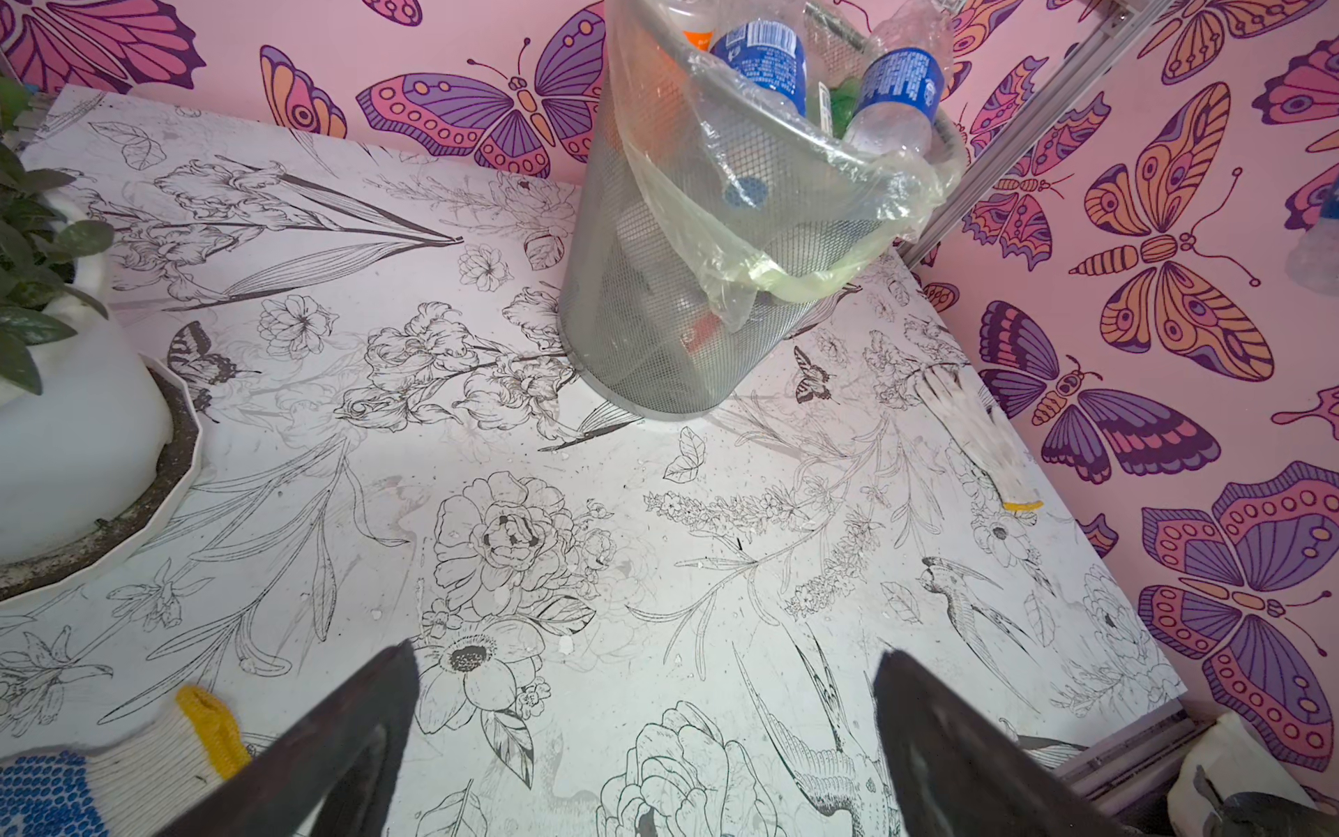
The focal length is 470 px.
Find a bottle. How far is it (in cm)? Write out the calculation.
Position in the image: (909, 50)
Endpoints: (867, 68), (943, 86)
Apparent size = sqrt((943 - 867)**2 + (86 - 68)**2) = 78 px
Actual size ~ 5.1 cm
Distance from the camera = focal length * actual size / apparent size = 470 * 5.1 / 78 = 30.7 cm
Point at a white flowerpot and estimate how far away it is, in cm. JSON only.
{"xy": [118, 434], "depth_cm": 26.2}
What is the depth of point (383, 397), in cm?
39.1
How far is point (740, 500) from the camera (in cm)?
46.2
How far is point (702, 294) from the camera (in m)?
0.336
